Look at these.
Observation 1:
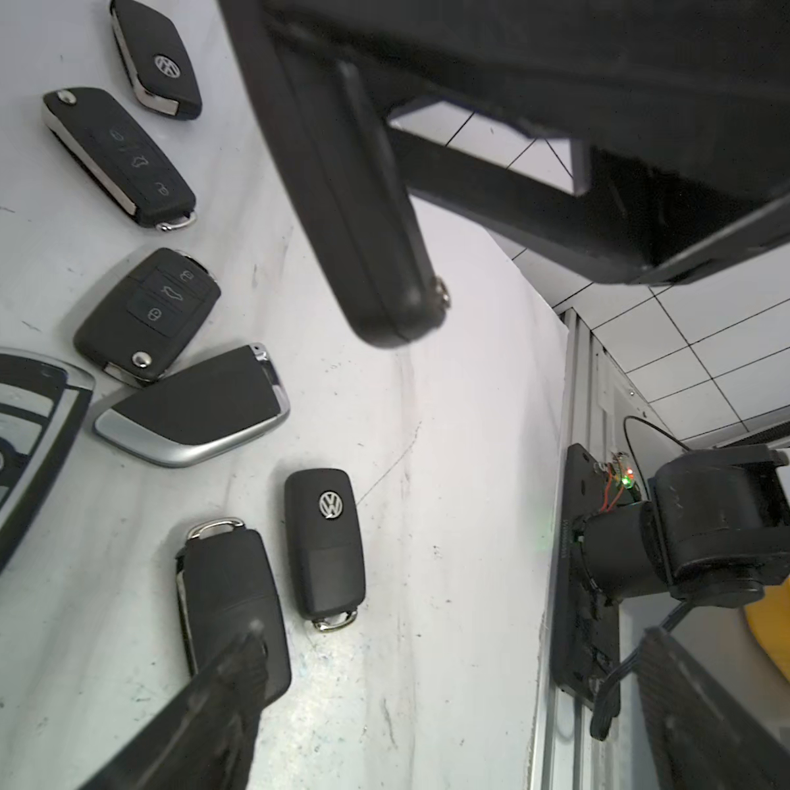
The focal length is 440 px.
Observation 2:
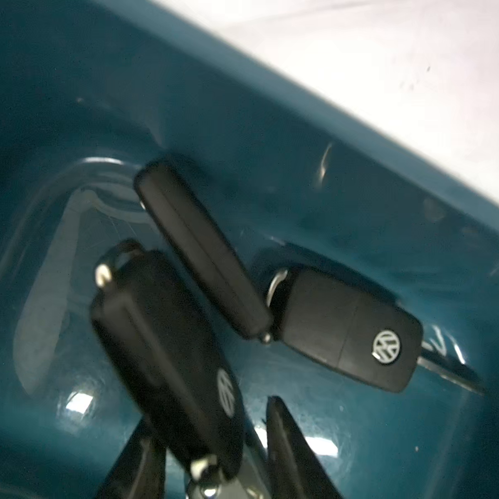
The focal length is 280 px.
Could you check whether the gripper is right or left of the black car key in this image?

left

